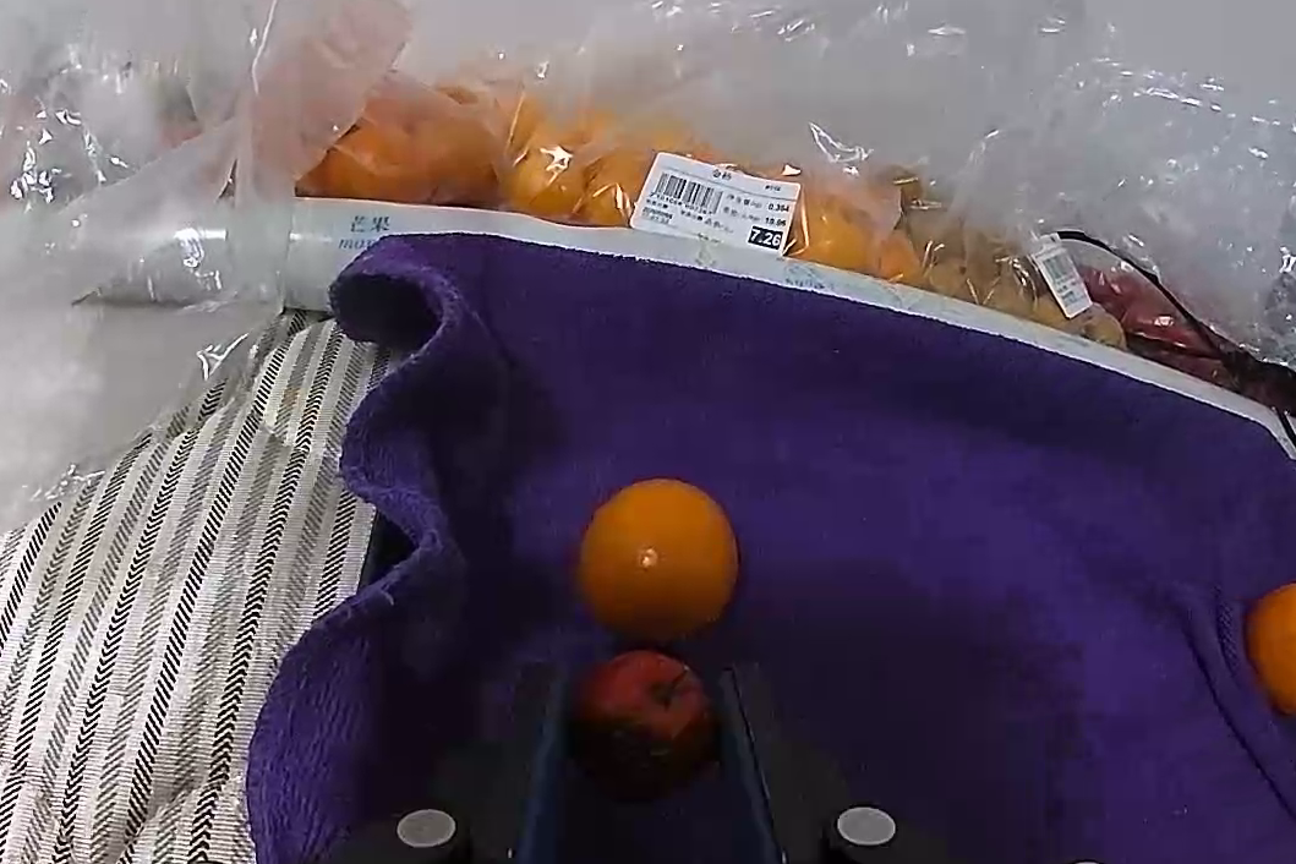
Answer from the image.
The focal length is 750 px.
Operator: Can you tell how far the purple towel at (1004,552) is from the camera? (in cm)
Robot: 19.7 cm
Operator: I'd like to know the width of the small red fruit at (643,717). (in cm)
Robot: 2.3 cm
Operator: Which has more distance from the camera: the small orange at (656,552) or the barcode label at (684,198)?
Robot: the barcode label
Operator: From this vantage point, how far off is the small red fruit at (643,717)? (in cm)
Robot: 11.1 cm
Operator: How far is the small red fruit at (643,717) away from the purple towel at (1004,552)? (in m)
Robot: 0.136 m
